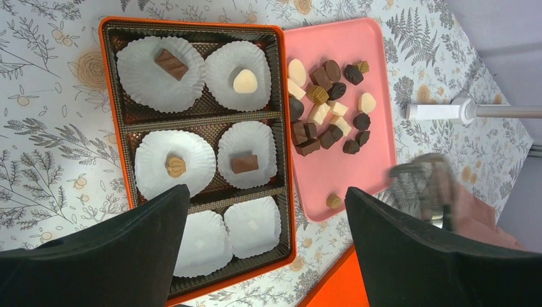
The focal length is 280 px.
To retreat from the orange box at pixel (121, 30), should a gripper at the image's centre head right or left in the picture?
right
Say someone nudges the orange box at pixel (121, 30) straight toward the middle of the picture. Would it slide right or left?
right
